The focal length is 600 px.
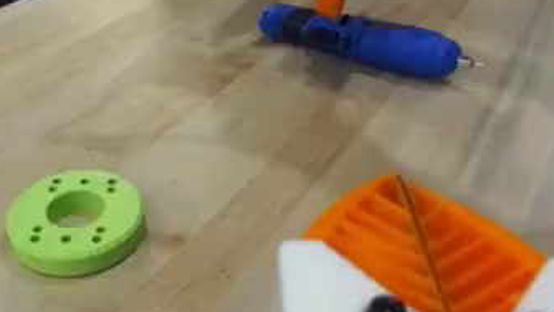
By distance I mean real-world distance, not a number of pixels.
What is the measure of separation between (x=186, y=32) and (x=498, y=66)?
33.4cm

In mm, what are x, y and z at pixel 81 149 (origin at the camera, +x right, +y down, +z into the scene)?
(-158, -5, 482)

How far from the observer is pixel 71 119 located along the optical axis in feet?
1.69

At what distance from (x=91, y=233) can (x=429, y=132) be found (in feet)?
0.98

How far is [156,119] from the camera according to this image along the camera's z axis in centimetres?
52.2

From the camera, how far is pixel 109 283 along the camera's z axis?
369 millimetres

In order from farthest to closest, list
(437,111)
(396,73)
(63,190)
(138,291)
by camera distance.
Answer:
(396,73), (437,111), (63,190), (138,291)

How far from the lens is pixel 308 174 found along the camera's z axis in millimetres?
472

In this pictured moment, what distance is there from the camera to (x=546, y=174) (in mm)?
488

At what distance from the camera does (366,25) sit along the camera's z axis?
605 millimetres

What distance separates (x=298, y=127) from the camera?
0.52m

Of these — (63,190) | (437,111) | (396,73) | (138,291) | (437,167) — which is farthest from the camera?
(396,73)

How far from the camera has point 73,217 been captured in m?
0.41

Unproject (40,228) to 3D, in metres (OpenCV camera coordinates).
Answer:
(-0.152, 0.047, 0.379)

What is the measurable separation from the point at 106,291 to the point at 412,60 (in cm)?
36.5

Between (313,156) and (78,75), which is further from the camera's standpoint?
(78,75)

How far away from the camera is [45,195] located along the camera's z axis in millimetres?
403

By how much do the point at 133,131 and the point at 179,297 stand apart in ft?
0.62

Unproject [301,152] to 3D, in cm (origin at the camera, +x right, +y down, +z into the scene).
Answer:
(2.0, -0.3, 49.5)

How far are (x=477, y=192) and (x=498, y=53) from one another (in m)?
0.26

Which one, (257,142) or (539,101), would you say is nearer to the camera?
(257,142)

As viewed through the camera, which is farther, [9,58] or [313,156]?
[9,58]

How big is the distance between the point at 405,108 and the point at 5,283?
36.7 centimetres
